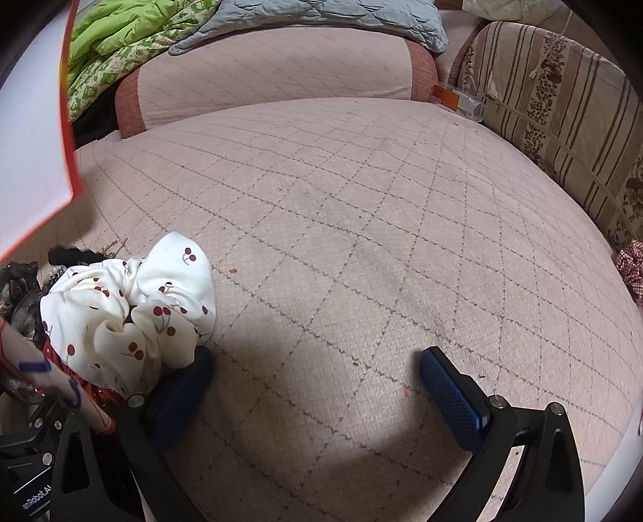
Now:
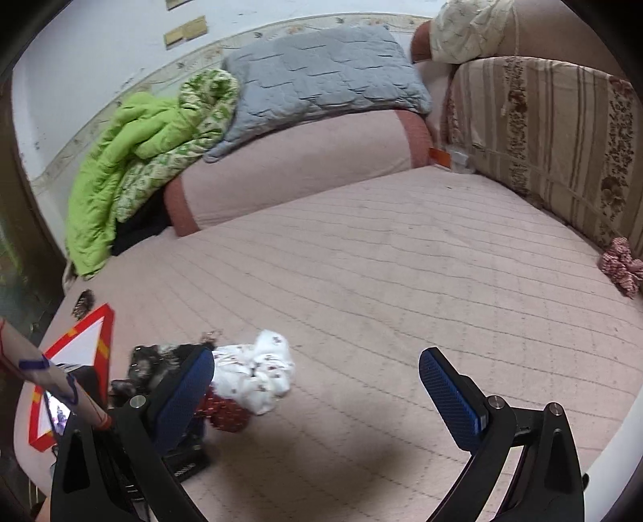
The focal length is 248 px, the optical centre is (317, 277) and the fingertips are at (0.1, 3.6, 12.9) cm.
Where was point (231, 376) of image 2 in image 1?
[73, 314]
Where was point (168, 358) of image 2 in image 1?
[44, 287]
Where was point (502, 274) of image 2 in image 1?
[533, 228]
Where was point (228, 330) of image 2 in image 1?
[134, 240]
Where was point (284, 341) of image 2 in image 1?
[201, 257]
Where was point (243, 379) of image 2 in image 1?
[96, 325]
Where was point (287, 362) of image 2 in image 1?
[199, 302]
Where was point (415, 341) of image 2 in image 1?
[436, 288]
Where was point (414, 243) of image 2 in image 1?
[422, 160]
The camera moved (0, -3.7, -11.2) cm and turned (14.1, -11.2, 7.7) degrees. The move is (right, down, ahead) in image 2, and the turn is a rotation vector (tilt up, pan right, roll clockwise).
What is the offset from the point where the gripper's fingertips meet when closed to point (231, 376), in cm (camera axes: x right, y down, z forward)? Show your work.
Match in image 1: (73, 314)
Lens distortion: too large to triangulate
Depth by eye ~ 17.0 cm
Right of the camera ~ -6.5 cm
Down from the camera ~ 7.5 cm
Offset = (right, down, depth) - fingertips = (-6.5, 7.5, 17.0) - (0.1, 3.6, 12.9) = (-6.6, 3.9, 4.1) cm
Between the fingers? no
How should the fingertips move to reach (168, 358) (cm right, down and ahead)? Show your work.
Match in image 1: (44, 287)
Lens distortion: too large to triangulate
Depth by eye ~ 20.9 cm
Right of the camera ~ -15.1 cm
Down from the camera ~ 8.2 cm
Offset = (right, down, depth) - fingertips = (-15.1, 8.2, 20.9) - (0.1, 3.6, 12.9) = (-15.2, 4.6, 8.0) cm
Between the fingers? no
